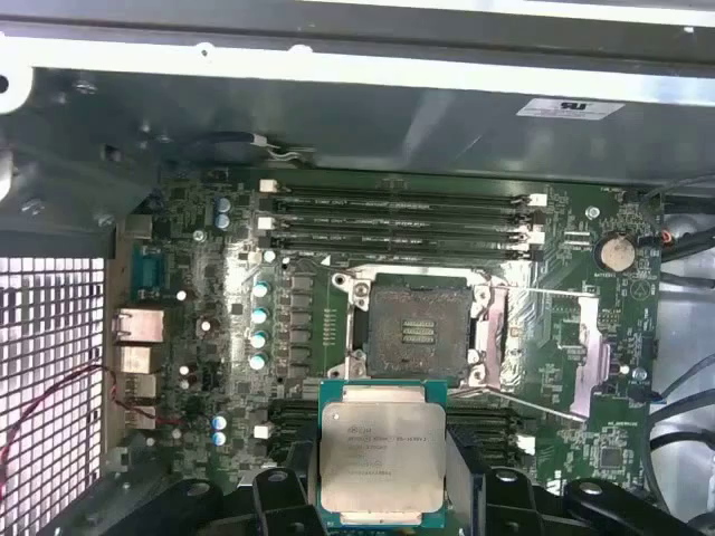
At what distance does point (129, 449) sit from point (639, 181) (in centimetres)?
33.7

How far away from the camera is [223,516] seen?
0.334 ft

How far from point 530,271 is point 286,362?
15.7 centimetres

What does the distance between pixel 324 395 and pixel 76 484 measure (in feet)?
0.478

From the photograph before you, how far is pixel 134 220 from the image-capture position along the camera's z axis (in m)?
0.239

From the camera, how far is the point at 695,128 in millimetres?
180

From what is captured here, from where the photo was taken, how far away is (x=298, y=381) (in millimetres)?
266

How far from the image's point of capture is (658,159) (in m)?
0.221

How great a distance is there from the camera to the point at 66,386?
202 mm

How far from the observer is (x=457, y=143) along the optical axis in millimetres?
214

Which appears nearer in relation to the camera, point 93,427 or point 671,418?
point 93,427

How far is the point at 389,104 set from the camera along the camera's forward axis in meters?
0.169

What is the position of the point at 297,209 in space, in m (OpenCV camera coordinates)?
(-0.035, -0.039, 0.265)

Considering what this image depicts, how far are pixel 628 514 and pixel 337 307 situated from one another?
18.6 centimetres

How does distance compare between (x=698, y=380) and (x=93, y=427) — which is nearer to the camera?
(x=93, y=427)

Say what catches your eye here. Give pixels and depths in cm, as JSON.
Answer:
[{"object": "cpu", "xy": [383, 451], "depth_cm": 15.5}]

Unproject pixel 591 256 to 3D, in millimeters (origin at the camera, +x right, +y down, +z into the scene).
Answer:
(145, -11, 270)

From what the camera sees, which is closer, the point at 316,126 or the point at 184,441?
the point at 316,126
